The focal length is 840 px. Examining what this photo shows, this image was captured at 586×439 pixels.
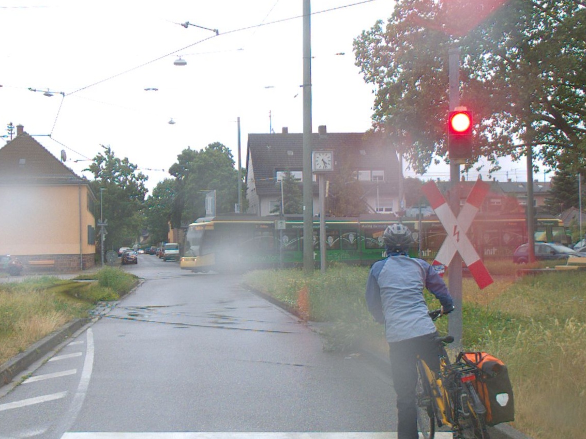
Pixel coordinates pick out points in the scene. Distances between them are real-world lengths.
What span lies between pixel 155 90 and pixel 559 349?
1782 cm

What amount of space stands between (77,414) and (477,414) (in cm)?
400

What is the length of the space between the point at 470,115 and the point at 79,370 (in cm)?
3047

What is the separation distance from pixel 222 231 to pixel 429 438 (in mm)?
43629

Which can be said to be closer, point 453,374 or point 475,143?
point 453,374

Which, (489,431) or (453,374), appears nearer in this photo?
(489,431)

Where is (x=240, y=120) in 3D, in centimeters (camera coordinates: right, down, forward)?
(-448, -794, 7025)

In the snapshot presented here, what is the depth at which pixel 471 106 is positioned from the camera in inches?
1438

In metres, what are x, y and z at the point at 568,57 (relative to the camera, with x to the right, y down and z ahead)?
(10.08, -5.68, 31.81)

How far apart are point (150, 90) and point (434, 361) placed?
1886 cm

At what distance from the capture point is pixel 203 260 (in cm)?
4815

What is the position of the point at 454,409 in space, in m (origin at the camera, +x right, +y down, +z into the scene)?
(1.05, 1.18, 5.49)

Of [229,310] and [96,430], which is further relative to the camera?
[229,310]

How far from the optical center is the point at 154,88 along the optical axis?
2386cm

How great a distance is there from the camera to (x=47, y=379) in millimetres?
8993

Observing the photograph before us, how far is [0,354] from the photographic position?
10427 mm

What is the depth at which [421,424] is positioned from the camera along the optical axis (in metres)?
6.00

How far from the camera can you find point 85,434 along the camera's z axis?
335 inches

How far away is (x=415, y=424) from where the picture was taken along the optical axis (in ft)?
19.8

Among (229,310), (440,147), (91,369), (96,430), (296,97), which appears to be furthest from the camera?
(440,147)

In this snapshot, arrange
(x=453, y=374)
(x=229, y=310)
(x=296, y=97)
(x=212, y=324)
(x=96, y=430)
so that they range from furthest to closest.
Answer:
(x=296, y=97) → (x=229, y=310) → (x=212, y=324) → (x=96, y=430) → (x=453, y=374)

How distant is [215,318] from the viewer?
57.2ft

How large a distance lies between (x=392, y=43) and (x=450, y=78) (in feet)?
83.4
